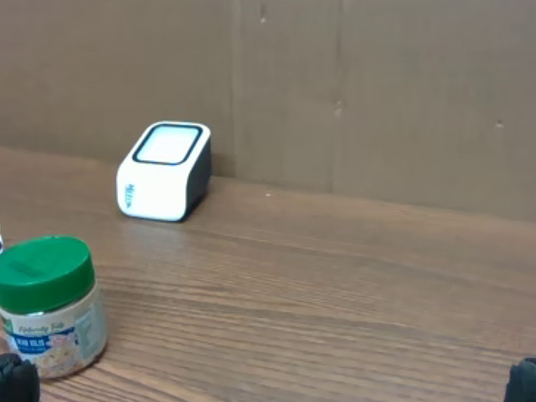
The scene depth at the jar at pixel (x=47, y=296) is 31 centimeters.
The true length of the jar at pixel (x=47, y=296), not its pixel size, is 10 centimeters.
